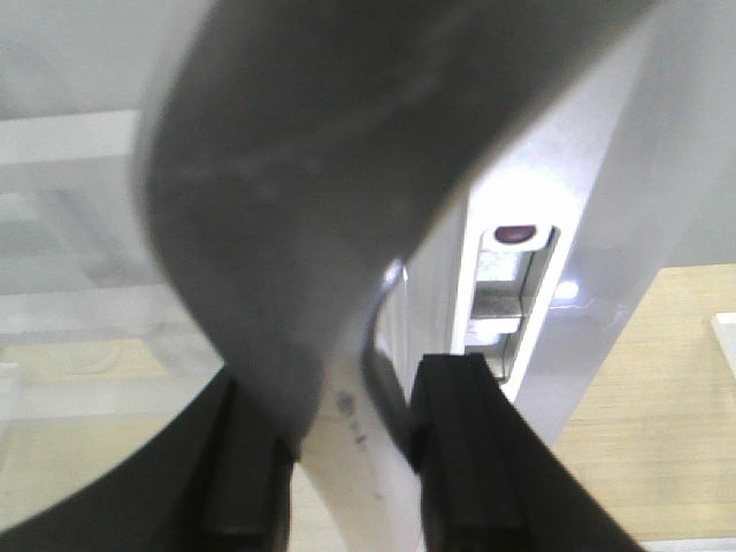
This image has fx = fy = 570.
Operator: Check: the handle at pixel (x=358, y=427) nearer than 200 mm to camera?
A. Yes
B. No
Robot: A.
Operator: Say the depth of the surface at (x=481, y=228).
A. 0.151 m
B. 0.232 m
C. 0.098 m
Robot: A.
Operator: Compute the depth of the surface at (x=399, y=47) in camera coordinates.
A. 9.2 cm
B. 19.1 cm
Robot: A.
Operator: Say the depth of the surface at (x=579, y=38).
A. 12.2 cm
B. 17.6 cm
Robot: A.
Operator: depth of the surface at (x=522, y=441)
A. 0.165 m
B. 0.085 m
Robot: B.
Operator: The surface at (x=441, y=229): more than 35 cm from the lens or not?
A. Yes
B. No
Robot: B.
